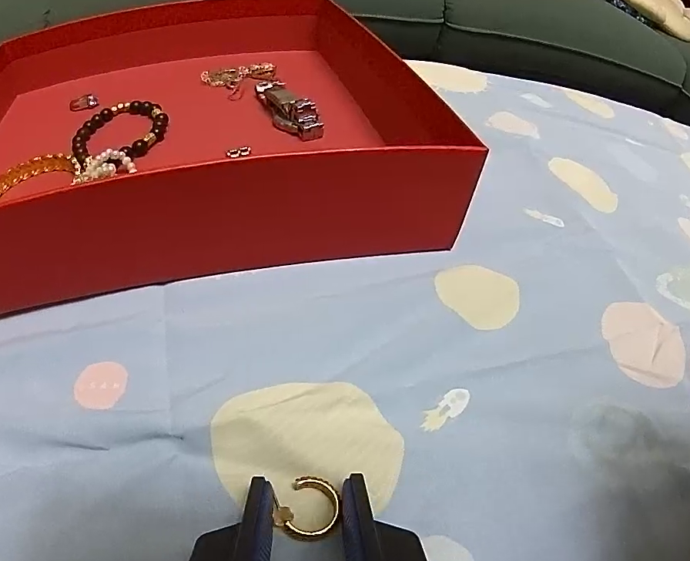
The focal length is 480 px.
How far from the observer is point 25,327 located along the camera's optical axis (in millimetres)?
146

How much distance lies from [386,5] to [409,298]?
2.531 ft

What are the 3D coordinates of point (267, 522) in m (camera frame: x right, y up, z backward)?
(-0.018, -0.055, -0.099)

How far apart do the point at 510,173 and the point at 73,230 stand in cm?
21.0

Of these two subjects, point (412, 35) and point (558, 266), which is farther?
point (412, 35)

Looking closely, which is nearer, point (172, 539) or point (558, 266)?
point (172, 539)

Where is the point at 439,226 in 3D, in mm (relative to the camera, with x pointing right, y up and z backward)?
(36, 22, -182)

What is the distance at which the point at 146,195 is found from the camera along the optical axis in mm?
135

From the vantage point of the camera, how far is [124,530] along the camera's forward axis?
10.4 centimetres

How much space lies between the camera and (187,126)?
24.6 centimetres

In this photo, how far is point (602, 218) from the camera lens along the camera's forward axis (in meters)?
0.232

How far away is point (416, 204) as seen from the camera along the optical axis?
170 millimetres

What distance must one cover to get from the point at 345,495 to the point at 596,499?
0.083 m

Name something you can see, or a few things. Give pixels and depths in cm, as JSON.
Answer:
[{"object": "red tray", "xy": [170, 250], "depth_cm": 15.4}]

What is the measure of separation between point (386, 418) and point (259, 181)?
81mm

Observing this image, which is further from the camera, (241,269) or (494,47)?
(494,47)

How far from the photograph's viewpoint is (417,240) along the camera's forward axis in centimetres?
18.4

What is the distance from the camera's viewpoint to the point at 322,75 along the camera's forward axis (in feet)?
1.007
